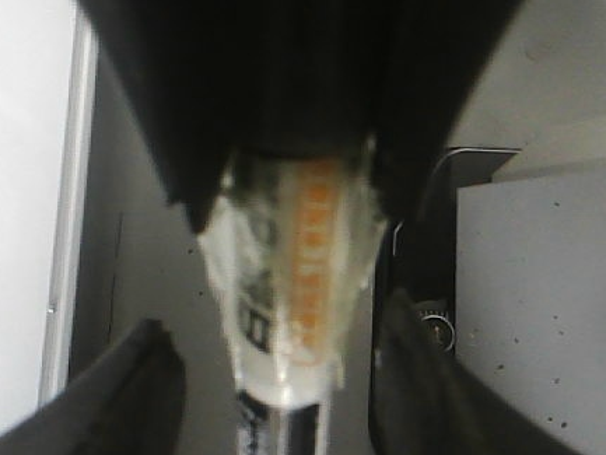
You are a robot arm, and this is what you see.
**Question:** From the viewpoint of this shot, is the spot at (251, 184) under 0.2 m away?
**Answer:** yes

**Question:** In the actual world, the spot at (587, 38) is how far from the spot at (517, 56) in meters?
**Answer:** approx. 0.117 m

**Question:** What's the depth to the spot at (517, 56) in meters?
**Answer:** approx. 1.138 m

